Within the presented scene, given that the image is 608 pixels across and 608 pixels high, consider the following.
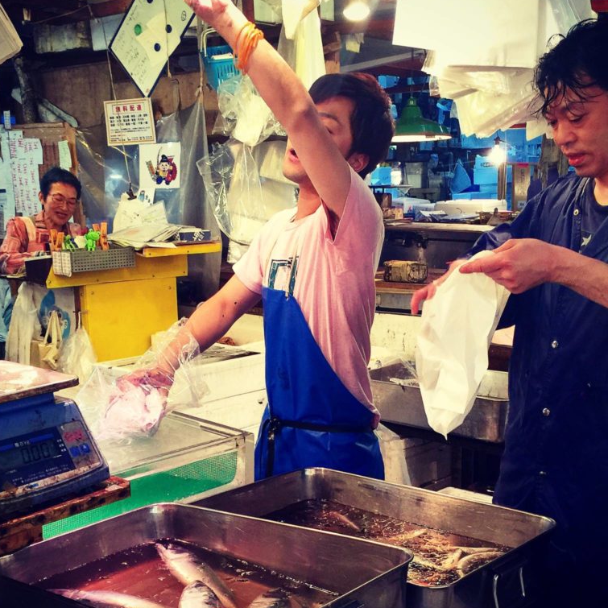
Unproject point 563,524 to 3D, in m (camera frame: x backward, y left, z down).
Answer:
(-2.44, -0.81, 0.69)

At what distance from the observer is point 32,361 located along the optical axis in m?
6.61

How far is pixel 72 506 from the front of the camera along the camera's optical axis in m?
1.71

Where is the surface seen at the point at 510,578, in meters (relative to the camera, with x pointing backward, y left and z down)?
(-1.91, -0.51, 0.67)

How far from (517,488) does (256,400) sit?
7.39 feet

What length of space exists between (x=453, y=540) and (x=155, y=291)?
16.8 feet

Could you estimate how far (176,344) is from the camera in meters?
3.15

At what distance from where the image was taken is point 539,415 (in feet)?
8.28

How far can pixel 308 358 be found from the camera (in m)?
2.77

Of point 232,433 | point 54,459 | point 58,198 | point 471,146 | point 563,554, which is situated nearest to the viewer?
point 54,459

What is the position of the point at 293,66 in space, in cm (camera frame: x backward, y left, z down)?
(-585, 8, -172)

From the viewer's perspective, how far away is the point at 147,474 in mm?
2821

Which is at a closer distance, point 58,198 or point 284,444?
point 284,444

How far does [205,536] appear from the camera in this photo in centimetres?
213

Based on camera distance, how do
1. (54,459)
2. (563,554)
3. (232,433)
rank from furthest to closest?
1. (232,433)
2. (563,554)
3. (54,459)

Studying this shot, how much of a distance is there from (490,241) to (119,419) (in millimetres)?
1519

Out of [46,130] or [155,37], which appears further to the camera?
[46,130]

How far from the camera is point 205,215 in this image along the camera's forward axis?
823 cm

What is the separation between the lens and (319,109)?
114 inches

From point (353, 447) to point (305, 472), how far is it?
0.33 meters

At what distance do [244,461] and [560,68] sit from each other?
1819mm

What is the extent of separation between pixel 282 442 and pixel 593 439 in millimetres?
1064
